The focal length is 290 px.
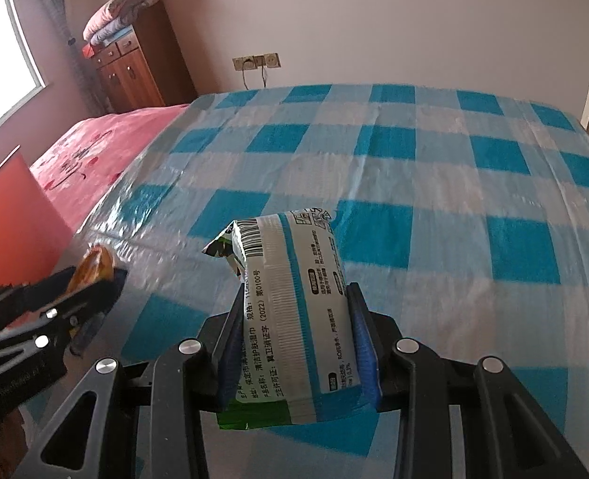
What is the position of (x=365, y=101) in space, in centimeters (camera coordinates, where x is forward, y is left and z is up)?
(31.9, -8.7, 16.8)

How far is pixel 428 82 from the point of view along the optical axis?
3.736 feet

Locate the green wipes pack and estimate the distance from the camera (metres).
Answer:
(295, 298), 0.106 metres

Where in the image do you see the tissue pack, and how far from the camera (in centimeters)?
(92,268), 14.7 centimeters

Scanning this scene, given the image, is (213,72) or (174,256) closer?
(174,256)

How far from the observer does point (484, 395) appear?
5.4cm

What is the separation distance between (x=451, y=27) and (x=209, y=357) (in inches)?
55.55

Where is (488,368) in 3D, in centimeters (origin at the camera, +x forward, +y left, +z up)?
(6.1, -5.3, -3.7)

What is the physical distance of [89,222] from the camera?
27.6 centimetres

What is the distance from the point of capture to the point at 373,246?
0.188 m

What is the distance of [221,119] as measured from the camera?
1.188 ft

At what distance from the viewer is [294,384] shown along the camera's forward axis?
0.092m

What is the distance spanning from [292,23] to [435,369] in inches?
64.22

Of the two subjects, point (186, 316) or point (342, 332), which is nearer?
point (342, 332)

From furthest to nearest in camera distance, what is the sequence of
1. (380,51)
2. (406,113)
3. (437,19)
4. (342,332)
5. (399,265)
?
(380,51), (437,19), (406,113), (399,265), (342,332)

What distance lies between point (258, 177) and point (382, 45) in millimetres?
1282

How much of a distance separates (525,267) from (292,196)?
18.7 centimetres

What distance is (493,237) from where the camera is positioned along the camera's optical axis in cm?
16.9

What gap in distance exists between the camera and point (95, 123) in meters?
1.060
